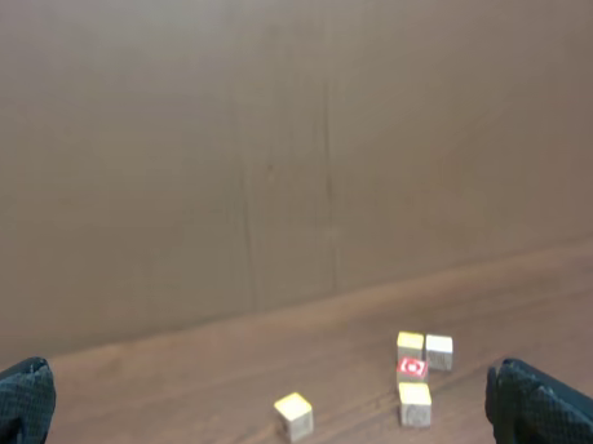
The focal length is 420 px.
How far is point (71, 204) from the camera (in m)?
0.60
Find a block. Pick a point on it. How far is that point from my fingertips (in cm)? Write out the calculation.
Where the fingertips would meet: at (262, 382), depth ≈ 9.5 cm
Block: at (295, 411), depth ≈ 43.7 cm
Forward = object depth - fingertip depth = 43.7 - 9.5 = 34.2 cm
Right of the fingertips ≈ 3.1 cm
Down from the fingertips ≈ 15.2 cm
Distance = sqrt(forward^2 + right^2 + down^2) = sqrt(34.2^2 + 3.1^2 + 15.2^2) = 37.6 cm
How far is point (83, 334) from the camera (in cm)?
65.3
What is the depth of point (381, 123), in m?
0.68
